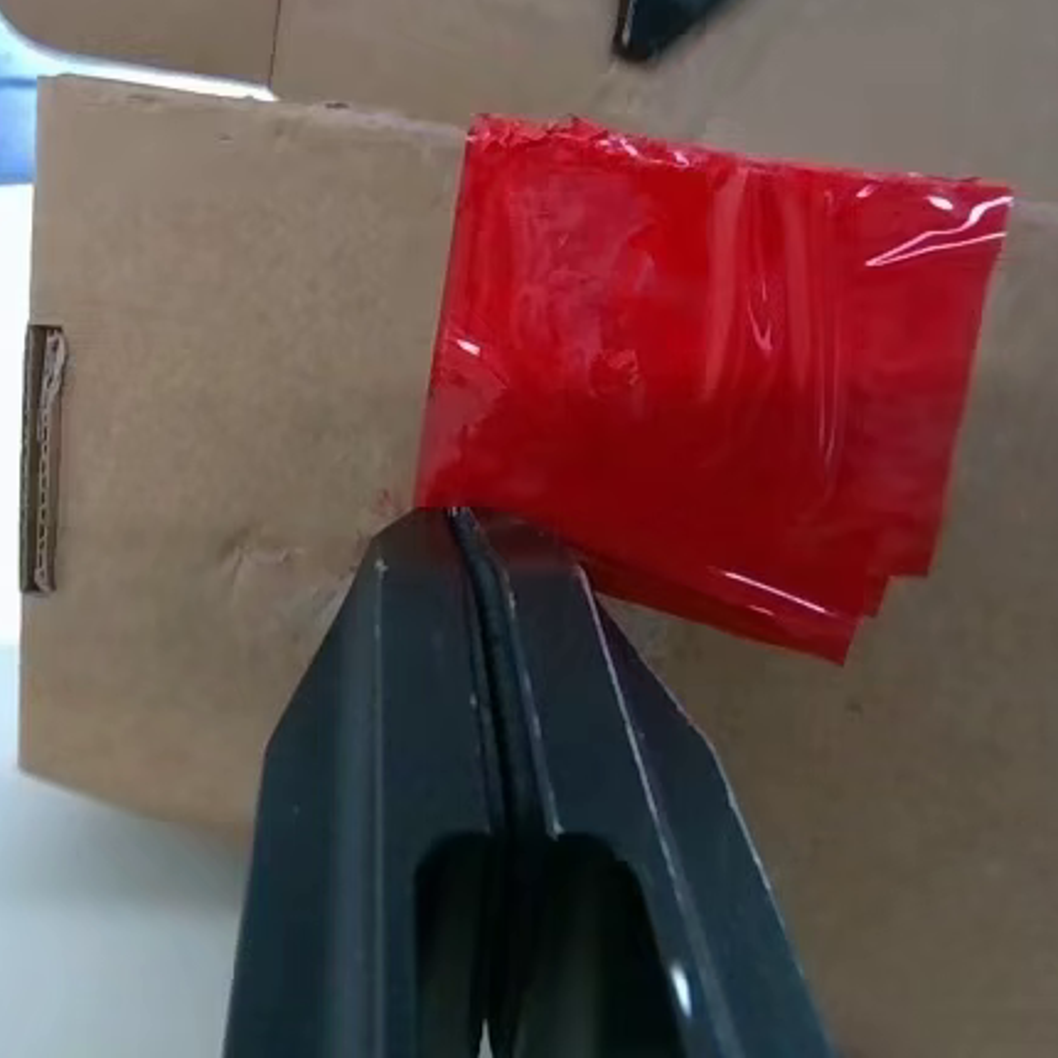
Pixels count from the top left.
The true width of the red tape is 4.7 cm.
